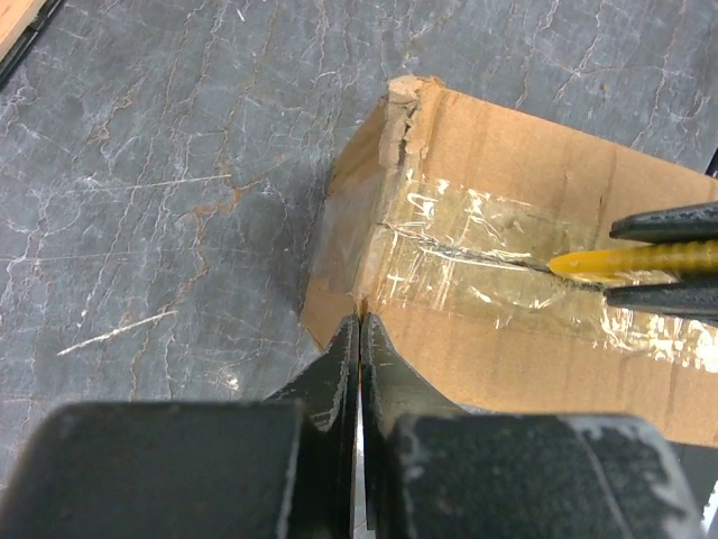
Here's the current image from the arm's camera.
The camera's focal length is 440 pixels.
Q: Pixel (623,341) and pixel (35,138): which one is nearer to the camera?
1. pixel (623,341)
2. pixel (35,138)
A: 1. pixel (623,341)
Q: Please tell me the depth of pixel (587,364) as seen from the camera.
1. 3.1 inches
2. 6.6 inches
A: 2. 6.6 inches
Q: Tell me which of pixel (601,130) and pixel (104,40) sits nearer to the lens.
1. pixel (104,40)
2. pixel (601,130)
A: 1. pixel (104,40)
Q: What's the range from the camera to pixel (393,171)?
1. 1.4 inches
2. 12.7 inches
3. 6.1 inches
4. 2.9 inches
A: 3. 6.1 inches
